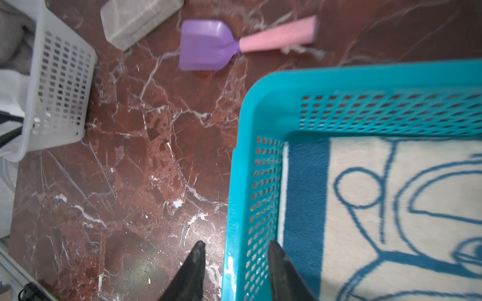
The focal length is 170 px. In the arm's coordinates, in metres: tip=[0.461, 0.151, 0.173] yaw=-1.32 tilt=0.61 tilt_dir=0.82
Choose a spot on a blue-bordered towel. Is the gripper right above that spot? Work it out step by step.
Blue-bordered towel: pixel (391, 208)
Spot straight below the gripper: (261, 208)
Gap right in the image ≈ 0.128 m
Gap up in the image ≈ -0.004 m
Image right, in the arm's axes = (cos(yaw), sin(yaw)) = (cos(-1.32), sin(-1.32)) = (0.248, -0.969)
Image up, in the arm's axes = (-sin(yaw), cos(yaw)) = (0.969, 0.248)
Move = gap right × image right + gap up × image up = 0.128 × (0.248, -0.969) + (-0.004) × (0.969, 0.248) = (0.028, -0.125) m
Target = tip + move = (0.461, 0.151) + (0.028, -0.125) = (0.489, 0.026) m
Length of the move = √(0.028² + (-0.125)²) = 0.128 m
Lined up (within 0.02 m)? 0.128 ≥ 0.02, so no
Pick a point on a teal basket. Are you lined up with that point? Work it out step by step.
Teal basket: pixel (263, 187)
Spot straight below the gripper: (261, 208)
Gap right in the image ≈ 0.001 m
Gap up in the image ≈ 0.018 m
Image right, in the arm's axes = (cos(yaw), sin(yaw)) = (cos(-1.32), sin(-1.32)) = (0.248, -0.969)
Image up, in the arm's axes = (-sin(yaw), cos(yaw)) = (0.969, 0.248)
Move = gap right × image right + gap up × image up = 0.001 × (0.248, -0.969) + 0.018 × (0.969, 0.248) = (0.018, 0.003) m
Target = tip + move = (0.461, 0.151) + (0.018, 0.003) = (0.479, 0.154) m
Length of the move = √(0.018² + 0.003²) = 0.018 m
Lined up (within 0.02 m)? 0.018 < 0.02, so yes
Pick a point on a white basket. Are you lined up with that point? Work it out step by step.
White basket: pixel (62, 86)
Spot straight below the gripper: (261, 208)
Gap right in the image ≈ -0.370 m
Gap up in the image ≈ 0.174 m
Image right, in the arm's axes = (cos(yaw), sin(yaw)) = (cos(-1.32), sin(-1.32)) = (0.248, -0.969)
Image up, in the arm's axes = (-sin(yaw), cos(yaw)) = (0.969, 0.248)
Move = gap right × image right + gap up × image up = -0.370 × (0.248, -0.969) + 0.174 × (0.969, 0.248) = (0.077, 0.402) m
Target = tip + move = (0.461, 0.151) + (0.077, 0.402) = (0.538, 0.553) m
Length of the move = √(0.077² + 0.402²) = 0.409 m
Lined up (within 0.02 m)? 0.409 ≥ 0.02, so no
